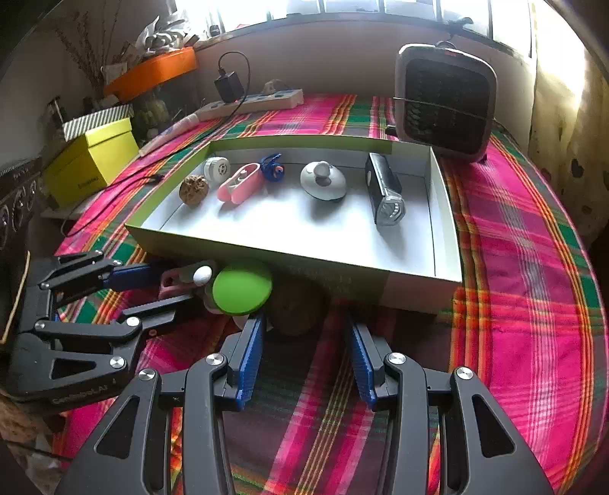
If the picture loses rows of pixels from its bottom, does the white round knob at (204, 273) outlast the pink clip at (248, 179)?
No.

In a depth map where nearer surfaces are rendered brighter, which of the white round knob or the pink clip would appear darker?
The pink clip.

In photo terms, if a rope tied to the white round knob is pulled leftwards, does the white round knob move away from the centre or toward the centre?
Away from the centre.

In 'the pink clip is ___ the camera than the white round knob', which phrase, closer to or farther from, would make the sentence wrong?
Closer to.

